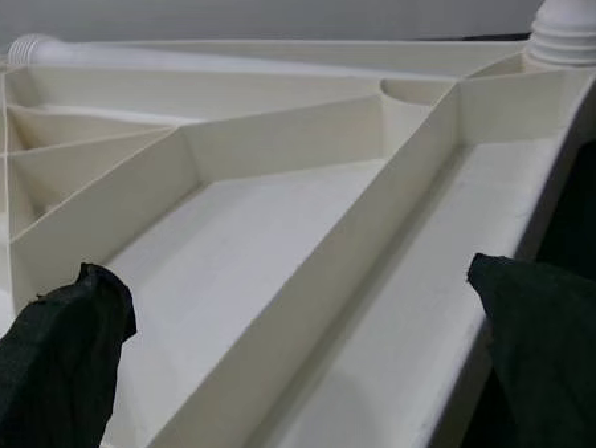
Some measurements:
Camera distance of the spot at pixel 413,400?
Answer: 6.1in
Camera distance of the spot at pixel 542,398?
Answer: 3.2in
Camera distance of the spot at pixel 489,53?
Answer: 12.0in
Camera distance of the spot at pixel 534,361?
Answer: 3.3in
